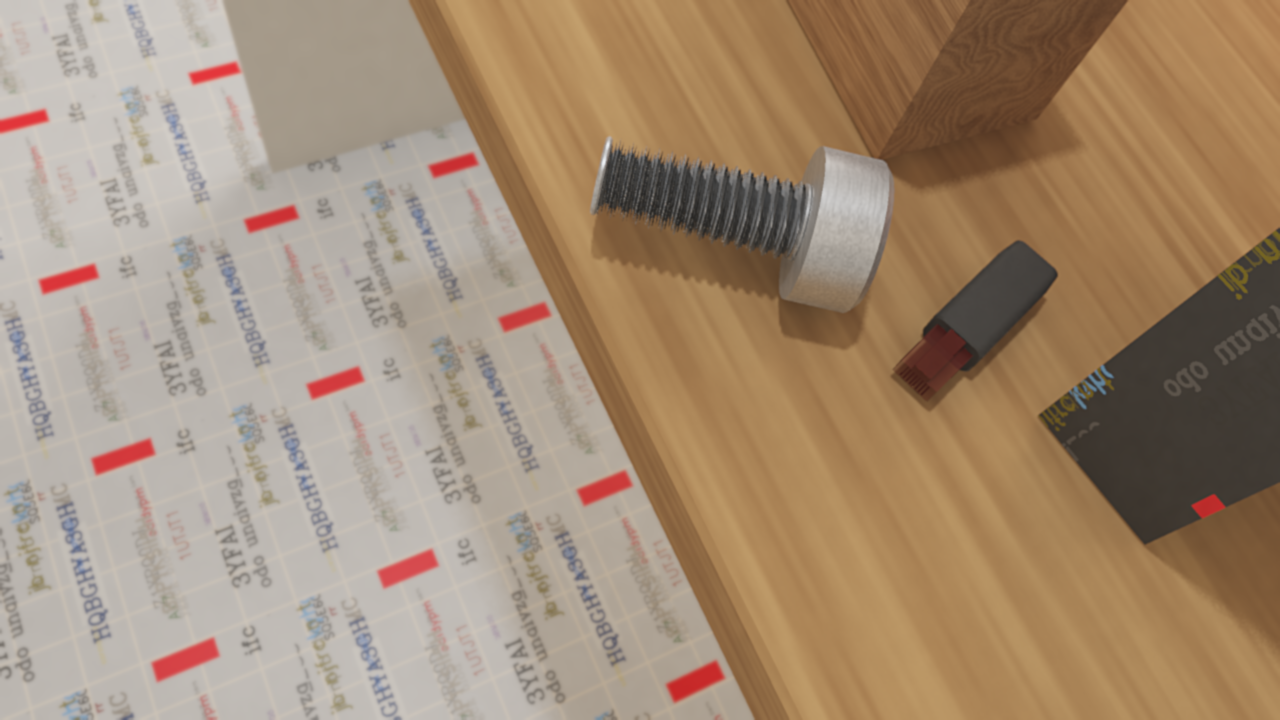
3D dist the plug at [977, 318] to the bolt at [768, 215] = 6 centimeters.
